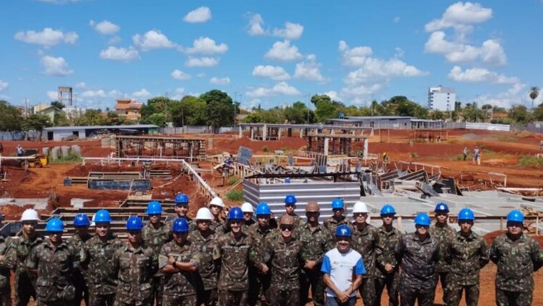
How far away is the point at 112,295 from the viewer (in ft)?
21.2

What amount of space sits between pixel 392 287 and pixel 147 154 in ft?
119

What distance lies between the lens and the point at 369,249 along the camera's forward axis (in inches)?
275

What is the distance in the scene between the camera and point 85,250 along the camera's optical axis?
6.45m

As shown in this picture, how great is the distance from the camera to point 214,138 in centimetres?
6590

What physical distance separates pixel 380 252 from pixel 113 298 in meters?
3.63

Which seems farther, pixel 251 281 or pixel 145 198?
pixel 145 198

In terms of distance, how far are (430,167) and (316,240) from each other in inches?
1200

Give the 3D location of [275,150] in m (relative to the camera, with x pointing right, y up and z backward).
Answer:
(0.43, 0.21, -53.27)

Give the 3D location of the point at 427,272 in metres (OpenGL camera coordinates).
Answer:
(2.07, -1.57, -6.59)

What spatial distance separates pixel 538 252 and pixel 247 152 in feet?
81.5

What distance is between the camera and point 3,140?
62.8m

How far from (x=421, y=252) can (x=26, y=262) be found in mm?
5107

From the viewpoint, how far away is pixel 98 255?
6.40 m

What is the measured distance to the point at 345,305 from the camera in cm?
614

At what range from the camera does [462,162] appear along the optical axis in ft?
138

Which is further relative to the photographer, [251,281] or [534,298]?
[534,298]

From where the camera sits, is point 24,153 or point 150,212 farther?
point 24,153

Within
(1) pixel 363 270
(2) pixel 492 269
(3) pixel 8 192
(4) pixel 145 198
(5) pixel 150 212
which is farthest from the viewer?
(3) pixel 8 192

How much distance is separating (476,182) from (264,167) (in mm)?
11984

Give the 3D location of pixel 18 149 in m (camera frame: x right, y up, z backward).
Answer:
(-18.72, 0.25, -37.86)

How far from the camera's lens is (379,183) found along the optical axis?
22.8m

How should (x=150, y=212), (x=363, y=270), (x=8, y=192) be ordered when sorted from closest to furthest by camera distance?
(x=363, y=270) → (x=150, y=212) → (x=8, y=192)
